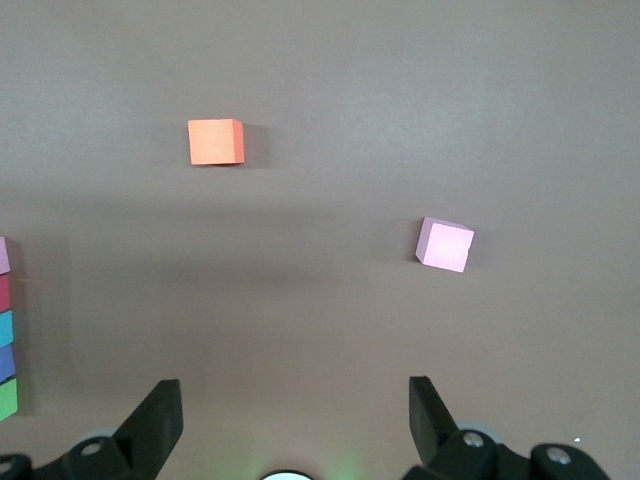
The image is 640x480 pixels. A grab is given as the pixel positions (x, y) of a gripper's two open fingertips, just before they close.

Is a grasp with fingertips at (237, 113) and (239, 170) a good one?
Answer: Yes

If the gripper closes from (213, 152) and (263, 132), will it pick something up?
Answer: No

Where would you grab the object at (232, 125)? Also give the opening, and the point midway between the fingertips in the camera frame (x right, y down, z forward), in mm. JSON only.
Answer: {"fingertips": [[214, 117], [218, 167]], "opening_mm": 70, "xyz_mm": [-153, -143, 559]}

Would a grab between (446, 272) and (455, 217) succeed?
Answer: Yes

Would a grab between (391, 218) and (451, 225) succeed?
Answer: No

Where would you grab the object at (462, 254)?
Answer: [[422, 265], [465, 221]]

